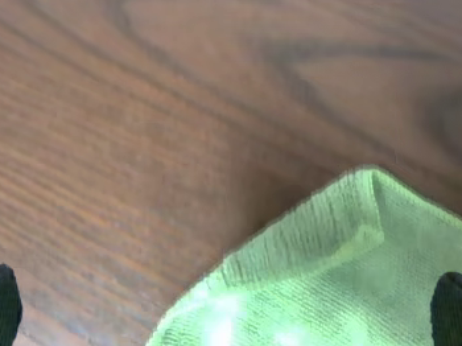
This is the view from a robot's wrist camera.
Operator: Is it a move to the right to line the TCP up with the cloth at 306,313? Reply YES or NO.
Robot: YES
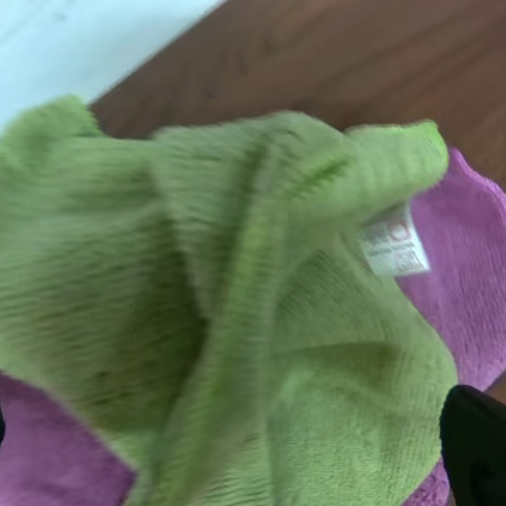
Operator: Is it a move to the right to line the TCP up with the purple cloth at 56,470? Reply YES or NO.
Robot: NO
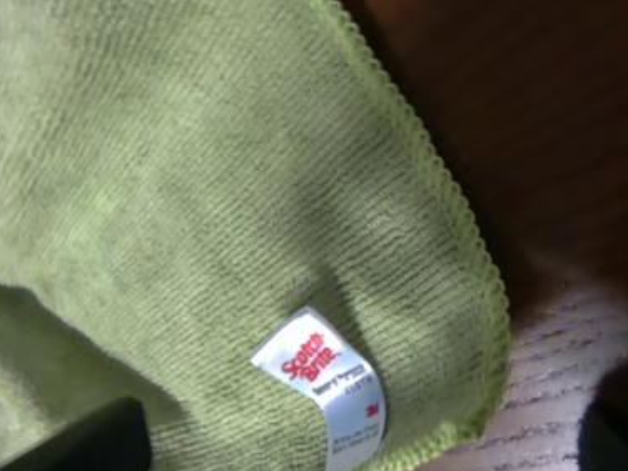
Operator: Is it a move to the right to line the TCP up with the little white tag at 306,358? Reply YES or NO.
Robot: NO
